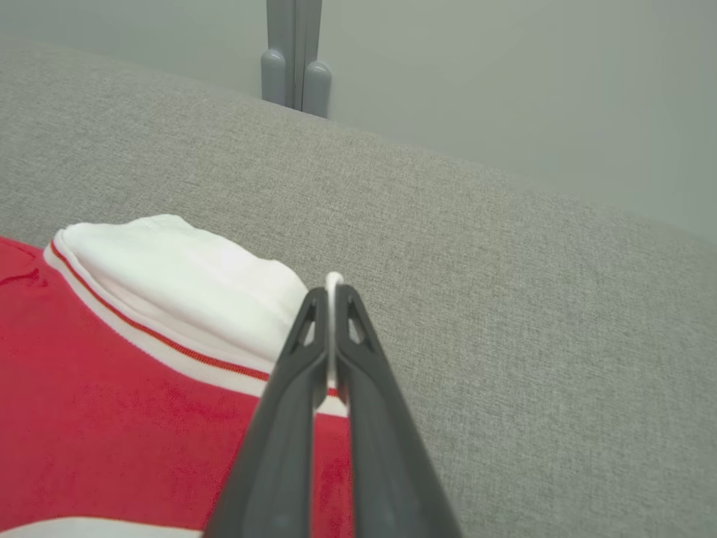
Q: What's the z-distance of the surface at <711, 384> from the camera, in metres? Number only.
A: 0.236
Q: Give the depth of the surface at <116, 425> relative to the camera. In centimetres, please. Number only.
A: 14.0
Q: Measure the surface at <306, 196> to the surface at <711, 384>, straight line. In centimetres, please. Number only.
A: 27.3
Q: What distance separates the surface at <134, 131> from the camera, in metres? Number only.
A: 0.232
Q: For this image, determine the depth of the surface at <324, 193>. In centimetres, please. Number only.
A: 24.0
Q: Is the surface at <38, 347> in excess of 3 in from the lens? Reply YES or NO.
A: YES
